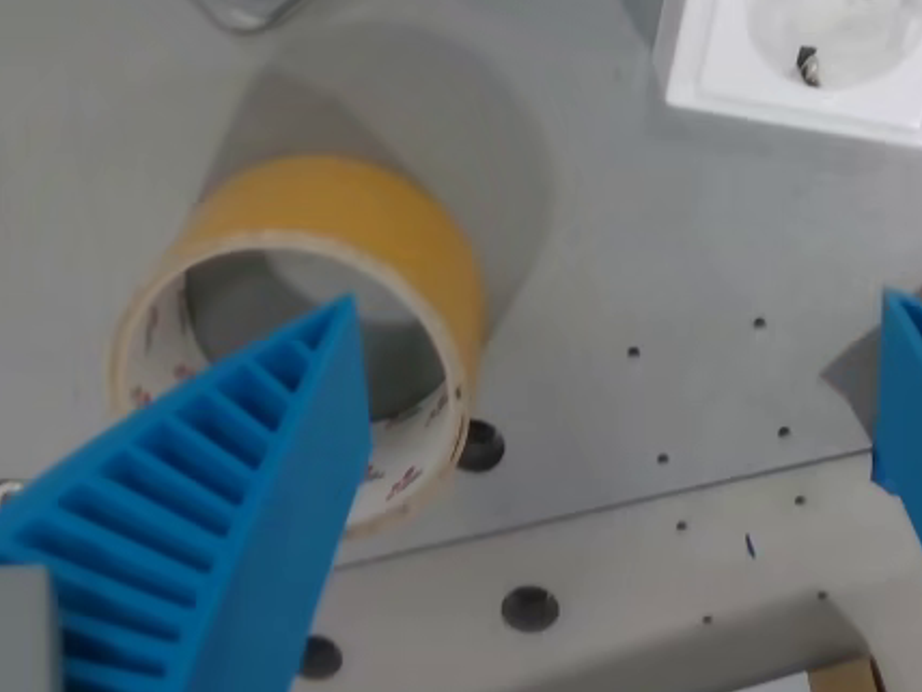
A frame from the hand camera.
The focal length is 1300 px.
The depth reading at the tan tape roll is 12 in.
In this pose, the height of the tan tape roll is 2 in.
